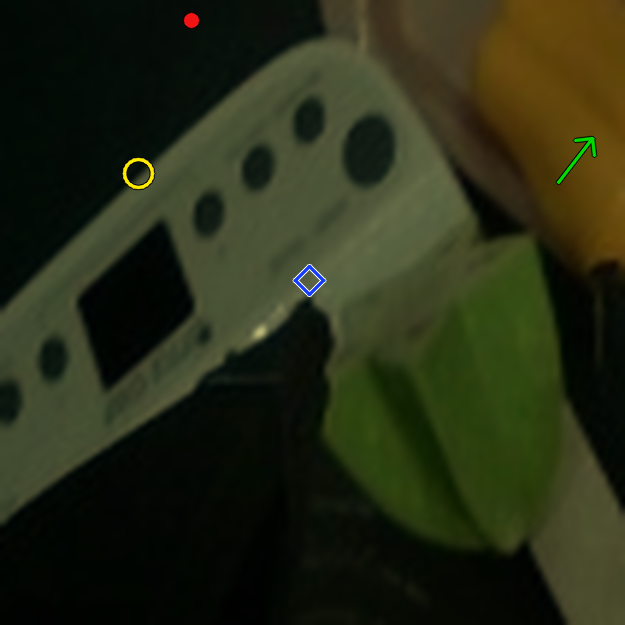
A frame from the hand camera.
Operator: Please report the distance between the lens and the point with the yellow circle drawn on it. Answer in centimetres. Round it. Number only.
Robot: 25
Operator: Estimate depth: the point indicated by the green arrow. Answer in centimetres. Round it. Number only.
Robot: 18
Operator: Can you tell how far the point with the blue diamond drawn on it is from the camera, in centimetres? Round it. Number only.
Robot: 20
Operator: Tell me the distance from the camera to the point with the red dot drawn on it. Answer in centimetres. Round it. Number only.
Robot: 25
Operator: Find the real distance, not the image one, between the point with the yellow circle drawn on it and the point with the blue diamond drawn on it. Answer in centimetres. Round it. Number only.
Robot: 7
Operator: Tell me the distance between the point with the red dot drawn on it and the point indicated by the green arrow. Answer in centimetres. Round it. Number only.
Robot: 11
